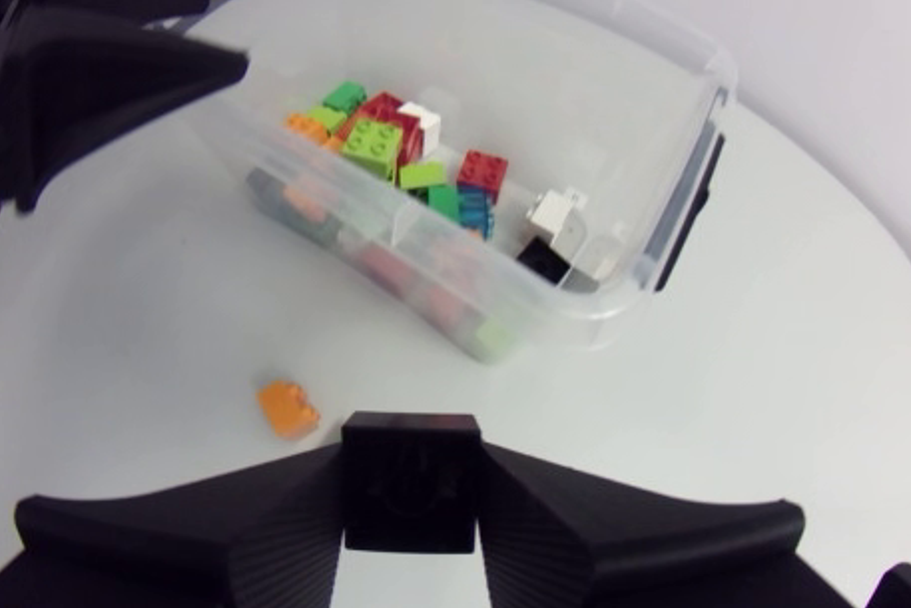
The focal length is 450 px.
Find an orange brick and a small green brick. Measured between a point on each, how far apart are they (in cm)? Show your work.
Orange brick: pixel (290, 413), depth ≈ 25.6 cm
Small green brick: pixel (347, 96), depth ≈ 32.6 cm
Offset across the image ≈ 23.8 cm
Depth offset = 32.6 - 25.6 = 7.0 cm
Straight-line distance = √(offset across the image² + depth offset²) = √(23.8² + 7.0²) = 24.8 cm
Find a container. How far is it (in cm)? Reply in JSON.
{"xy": [575, 86], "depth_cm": 22.8}
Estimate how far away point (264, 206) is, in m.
0.324
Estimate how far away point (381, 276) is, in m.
0.280
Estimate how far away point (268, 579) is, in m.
0.050
